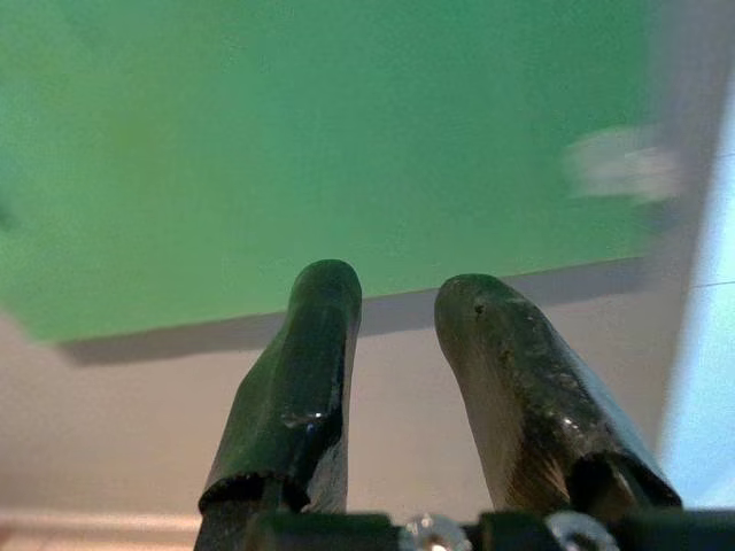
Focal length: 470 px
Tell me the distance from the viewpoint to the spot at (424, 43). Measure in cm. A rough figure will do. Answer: Its depth is about 26 centimetres.
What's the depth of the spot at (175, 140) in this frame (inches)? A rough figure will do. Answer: I'd say 13 inches.
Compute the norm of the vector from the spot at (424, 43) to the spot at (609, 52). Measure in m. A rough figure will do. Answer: I get 0.10 metres.
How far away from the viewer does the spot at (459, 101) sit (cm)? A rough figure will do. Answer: I'd say 27 centimetres.
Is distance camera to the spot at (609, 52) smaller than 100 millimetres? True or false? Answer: false
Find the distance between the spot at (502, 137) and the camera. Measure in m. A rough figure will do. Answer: I'd estimate 0.28 metres.
